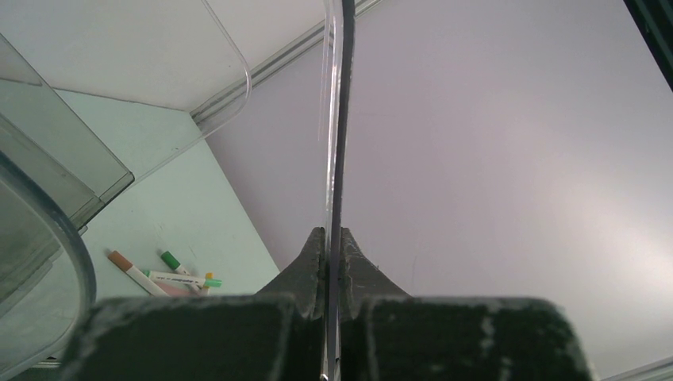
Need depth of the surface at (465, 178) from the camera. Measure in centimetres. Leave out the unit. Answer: 77.9
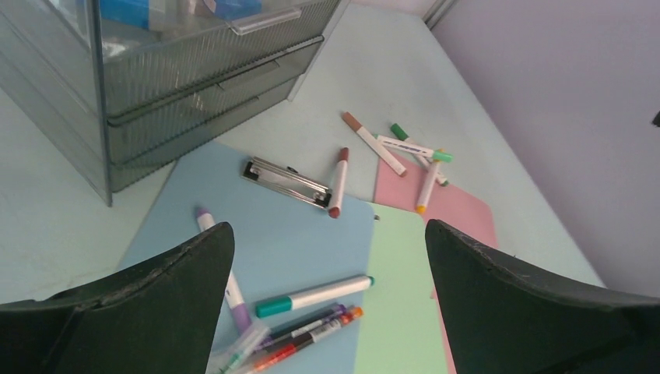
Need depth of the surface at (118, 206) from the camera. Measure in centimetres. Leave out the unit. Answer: 28.4
